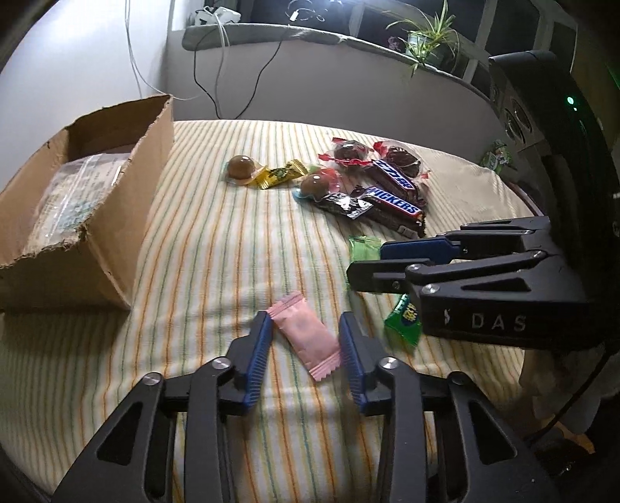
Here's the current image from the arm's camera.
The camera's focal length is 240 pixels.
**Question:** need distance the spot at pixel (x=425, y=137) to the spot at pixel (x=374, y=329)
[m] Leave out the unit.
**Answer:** 0.809

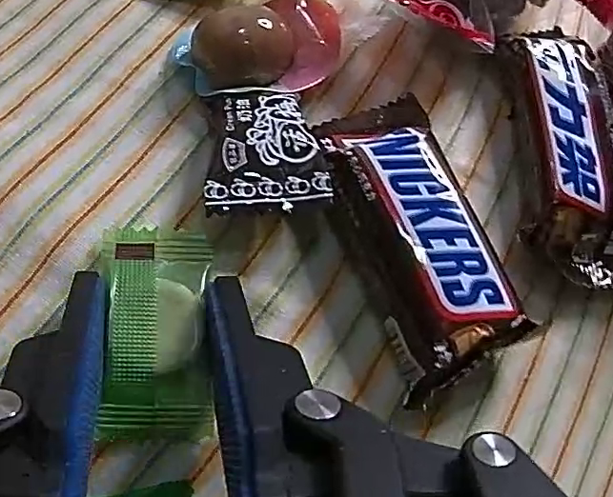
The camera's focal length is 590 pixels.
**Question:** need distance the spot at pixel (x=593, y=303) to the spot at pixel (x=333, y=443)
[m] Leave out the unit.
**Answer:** 0.102

